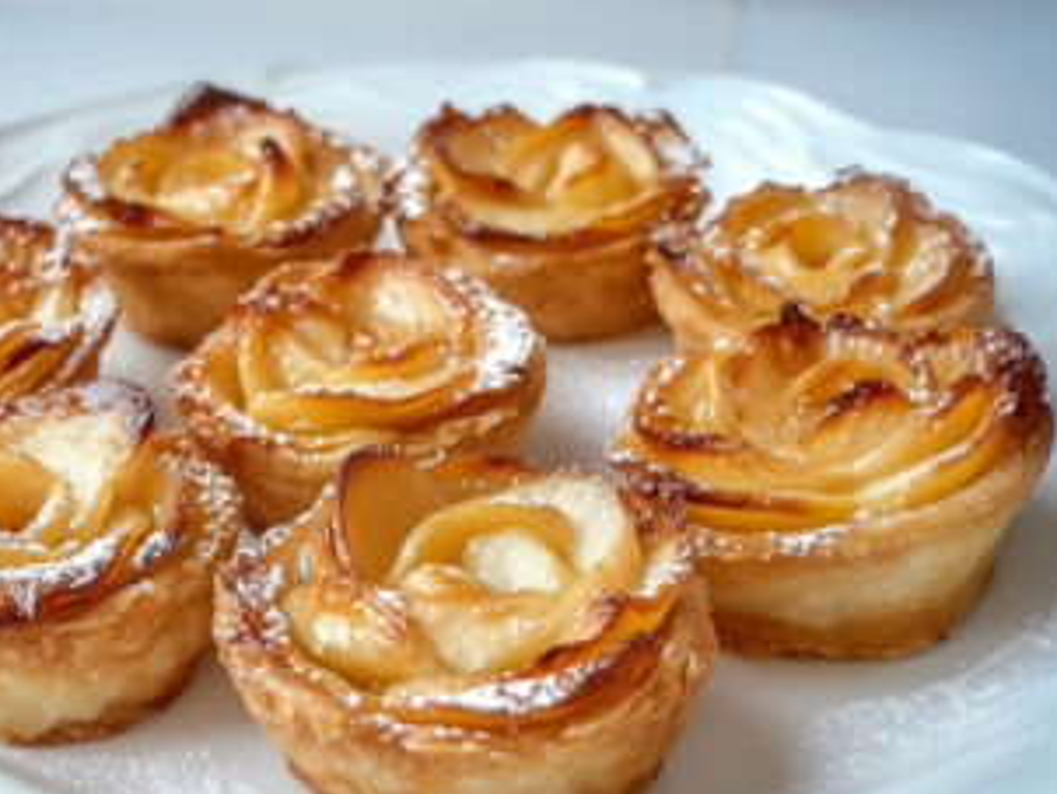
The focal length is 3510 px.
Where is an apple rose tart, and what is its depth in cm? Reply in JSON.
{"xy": [470, 645], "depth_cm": 55.9}
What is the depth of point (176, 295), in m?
0.699
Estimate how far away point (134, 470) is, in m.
0.607
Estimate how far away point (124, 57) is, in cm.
89.6
